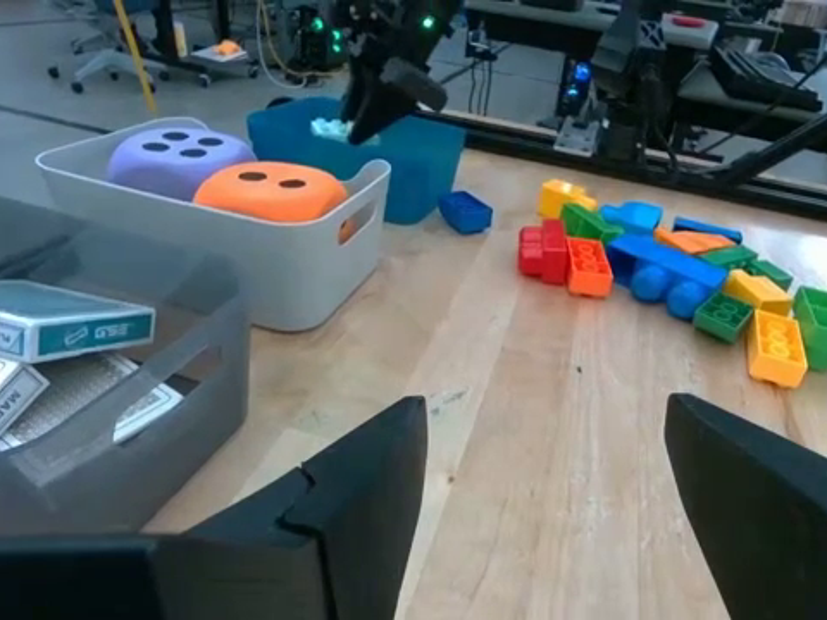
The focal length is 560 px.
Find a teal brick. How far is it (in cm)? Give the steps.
Pixel: (722, 316)
Opposite edges: (702, 307), (744, 326)
Size in pixels = sqrt((744 - 702)^2 + (326 - 307)^2) = 46 px
Actual size ≈ 3.3 cm
Depth = focal length * actual size / size in pixels = 560 * 3.3 / 46 = 40.2 cm
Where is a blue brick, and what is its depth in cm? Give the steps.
Pixel: (466, 214)
Opposite edges: (441, 212), (491, 212)
Size in pixels = 491 - 441 = 50 px
Actual size ≈ 4.9 cm
Depth = focal length * actual size / size in pixels = 560 * 4.9 / 50 = 54.9 cm
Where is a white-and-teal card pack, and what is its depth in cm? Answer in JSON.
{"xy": [14, 319], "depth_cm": 24.1}
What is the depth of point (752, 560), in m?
0.077
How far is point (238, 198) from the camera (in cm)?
33.4
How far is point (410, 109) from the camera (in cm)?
53.5
